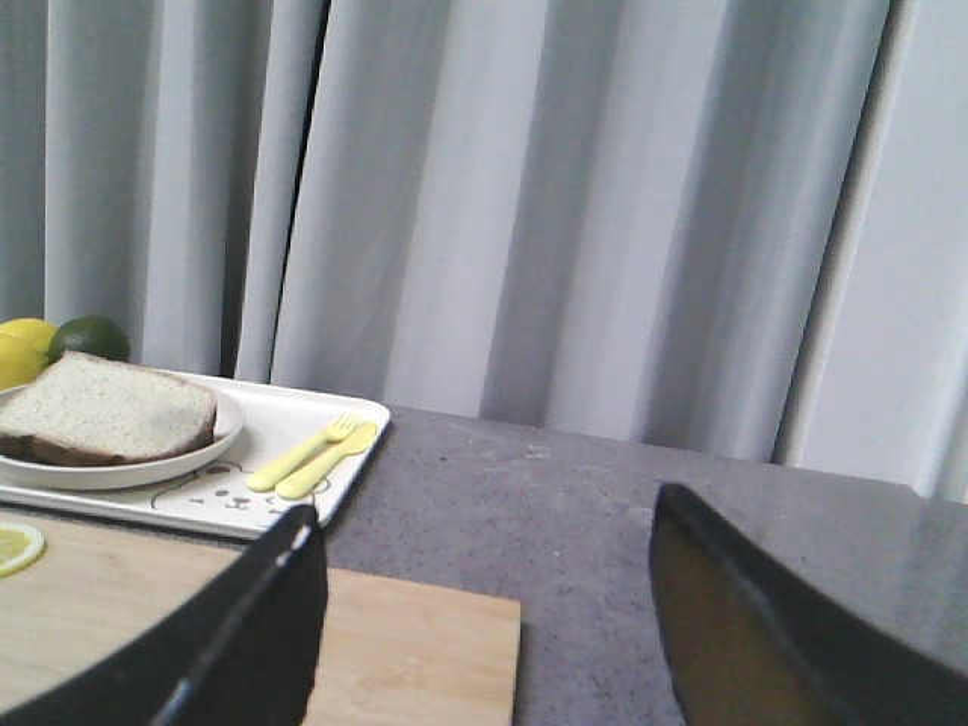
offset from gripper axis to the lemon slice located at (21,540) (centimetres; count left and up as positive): 26, -18
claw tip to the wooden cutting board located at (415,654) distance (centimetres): 28
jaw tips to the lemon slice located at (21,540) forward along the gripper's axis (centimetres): 26
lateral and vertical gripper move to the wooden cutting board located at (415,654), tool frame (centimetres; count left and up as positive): 4, -20
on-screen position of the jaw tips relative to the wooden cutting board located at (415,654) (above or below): above
